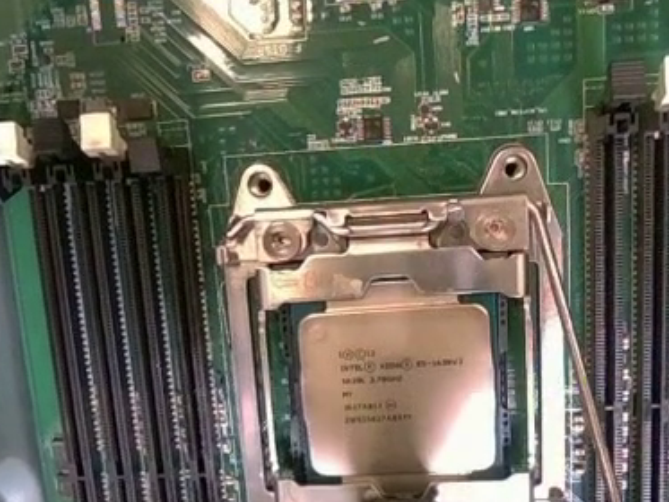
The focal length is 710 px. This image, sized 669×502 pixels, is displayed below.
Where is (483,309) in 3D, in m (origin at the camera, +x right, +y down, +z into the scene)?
(0.032, 0.013, 0.152)

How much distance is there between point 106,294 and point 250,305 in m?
0.033

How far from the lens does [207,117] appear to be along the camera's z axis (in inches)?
6.37

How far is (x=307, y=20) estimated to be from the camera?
0.158 meters

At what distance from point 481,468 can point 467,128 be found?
7.6 cm

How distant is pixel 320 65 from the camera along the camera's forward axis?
0.158 meters

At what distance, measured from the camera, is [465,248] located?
15.2 centimetres

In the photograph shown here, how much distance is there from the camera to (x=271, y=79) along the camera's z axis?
16.0cm

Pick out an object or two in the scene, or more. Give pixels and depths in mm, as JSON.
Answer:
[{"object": "thin metal lever", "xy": [589, 402], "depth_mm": 157}, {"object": "cpu", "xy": [397, 391], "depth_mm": 155}]

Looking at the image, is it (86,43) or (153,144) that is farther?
(86,43)

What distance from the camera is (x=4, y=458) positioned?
165 millimetres

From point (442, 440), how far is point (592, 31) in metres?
0.094

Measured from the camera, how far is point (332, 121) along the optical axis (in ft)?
0.522

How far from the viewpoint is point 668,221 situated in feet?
0.493

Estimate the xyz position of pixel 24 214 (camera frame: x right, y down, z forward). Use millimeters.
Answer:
(-72, -8, 166)

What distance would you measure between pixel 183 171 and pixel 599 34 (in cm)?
9.4
